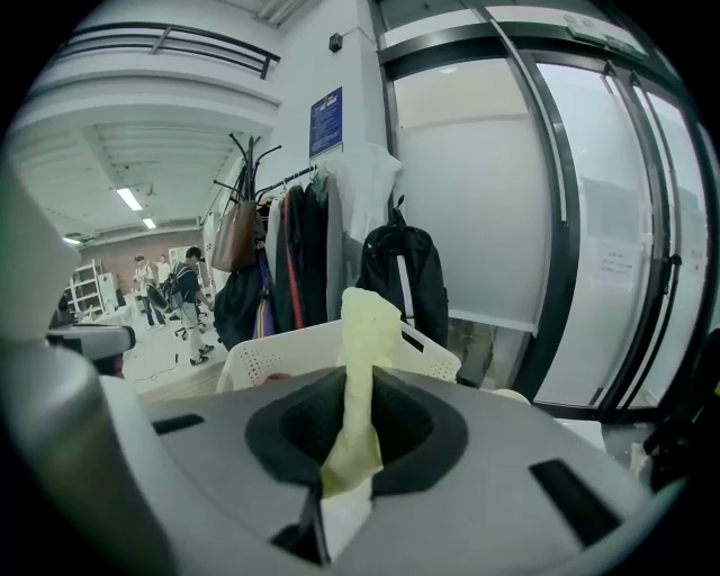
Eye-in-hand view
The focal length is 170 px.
Quick one: depth of the point at x=289, y=297, in m? Answer in a sentence.

Relative to the camera, the point at x=289, y=297 sits at a depth of 0.694 metres.

How far apart are the point at x=446, y=291 and the point at x=495, y=317 in real space, point to point, in m? Answer in a sentence.

Going straight from the point at x=446, y=291 to the point at x=495, y=317 covers 0.612 metres.

If I drew a straight line from the point at x=289, y=297 to the point at x=322, y=151, how long would it be, in m? Answer in a sentence.

The estimated distance from the point at x=322, y=151 to the point at x=289, y=297 is 0.898 metres.

What's the camera depth reading for the point at x=322, y=151, in m? Answer in a sentence.

The depth of the point at x=322, y=151 is 0.873 metres.

Can you tell how far the point at x=446, y=291 is from the camera, in m? Answer in a sentence.

Relative to the camera, the point at x=446, y=291 sits at a depth of 0.529 metres.

Judging from the image, how far is the point at x=470, y=300 from the point at x=216, y=325, in m? Answer in a sentence.

As the crow flies, the point at x=470, y=300 to the point at x=216, y=325 is 1.462 metres.

